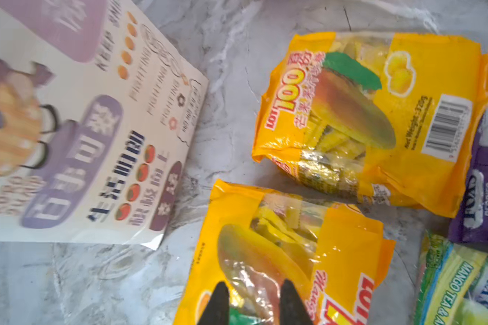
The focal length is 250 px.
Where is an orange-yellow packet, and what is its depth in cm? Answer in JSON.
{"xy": [373, 106], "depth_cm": 20.7}
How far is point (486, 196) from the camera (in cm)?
18.7
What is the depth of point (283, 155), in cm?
21.6
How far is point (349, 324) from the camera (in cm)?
15.4
